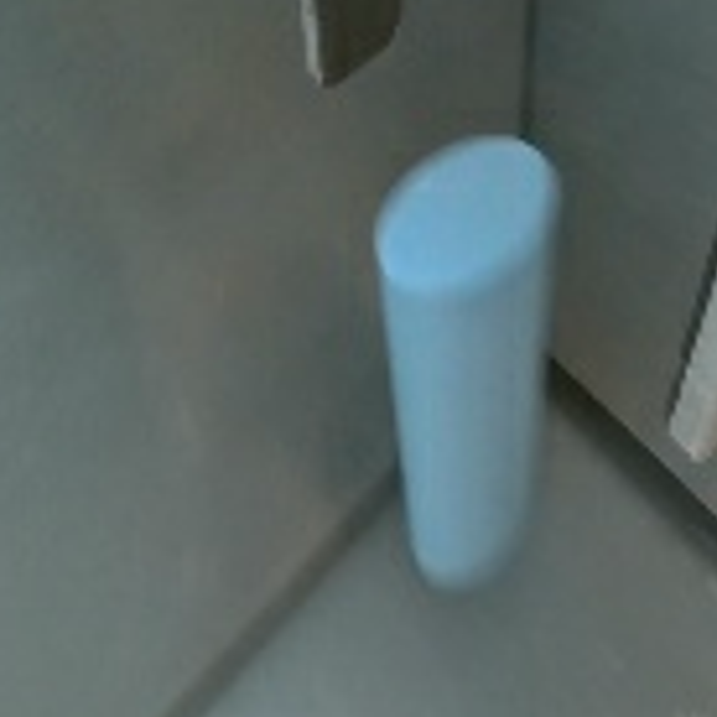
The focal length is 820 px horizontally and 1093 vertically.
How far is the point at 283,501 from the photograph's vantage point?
0.789ft

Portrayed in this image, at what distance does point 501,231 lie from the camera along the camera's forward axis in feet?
0.56

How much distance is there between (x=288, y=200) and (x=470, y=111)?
6.7 cm

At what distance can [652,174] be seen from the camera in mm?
246

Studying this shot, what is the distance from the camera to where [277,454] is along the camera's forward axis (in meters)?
0.24

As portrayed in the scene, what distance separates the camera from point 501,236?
0.564 feet

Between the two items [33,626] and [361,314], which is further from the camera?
[361,314]

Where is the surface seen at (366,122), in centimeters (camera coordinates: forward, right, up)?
(24.9, 0.3, 5.4)

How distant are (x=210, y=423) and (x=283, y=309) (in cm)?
3.2

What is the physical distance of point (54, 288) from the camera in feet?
0.71

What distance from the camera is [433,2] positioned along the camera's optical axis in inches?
10.16

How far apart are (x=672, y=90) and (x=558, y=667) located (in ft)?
0.45

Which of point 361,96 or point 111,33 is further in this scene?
point 361,96

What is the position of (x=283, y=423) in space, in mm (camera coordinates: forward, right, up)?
(240, -21, -14)

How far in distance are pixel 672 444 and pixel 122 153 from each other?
0.17 m

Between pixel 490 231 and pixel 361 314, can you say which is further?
pixel 361 314

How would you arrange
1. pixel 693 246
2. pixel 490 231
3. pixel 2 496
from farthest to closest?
pixel 693 246 → pixel 2 496 → pixel 490 231

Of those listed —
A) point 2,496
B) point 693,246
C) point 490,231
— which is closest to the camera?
point 490,231

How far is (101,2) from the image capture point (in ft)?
0.72

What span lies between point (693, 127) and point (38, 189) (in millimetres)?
184

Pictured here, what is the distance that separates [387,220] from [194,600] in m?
0.10

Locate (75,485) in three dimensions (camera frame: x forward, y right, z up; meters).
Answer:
(0.218, -0.072, -0.025)

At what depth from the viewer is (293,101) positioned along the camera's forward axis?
240mm
